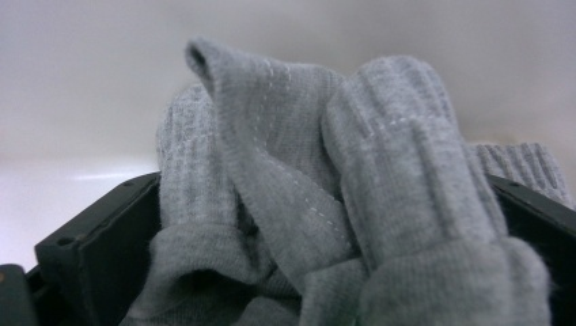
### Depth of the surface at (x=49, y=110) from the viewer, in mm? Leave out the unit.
135

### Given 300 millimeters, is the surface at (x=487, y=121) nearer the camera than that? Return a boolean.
true

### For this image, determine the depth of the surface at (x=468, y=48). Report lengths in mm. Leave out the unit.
167

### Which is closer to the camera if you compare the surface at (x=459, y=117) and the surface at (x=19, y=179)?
surface at (x=19, y=179)

